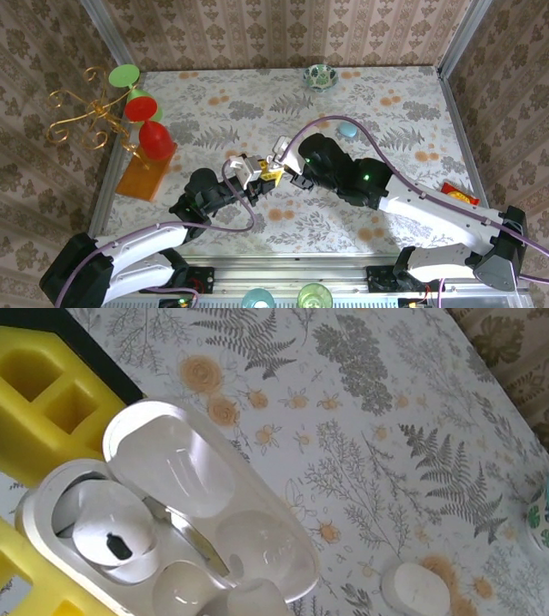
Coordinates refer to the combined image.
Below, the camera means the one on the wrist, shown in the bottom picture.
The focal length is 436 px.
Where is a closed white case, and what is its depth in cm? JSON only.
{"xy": [416, 590], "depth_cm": 36.4}
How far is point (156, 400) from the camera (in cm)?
8.3
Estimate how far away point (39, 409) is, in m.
0.09
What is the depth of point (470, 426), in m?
0.51
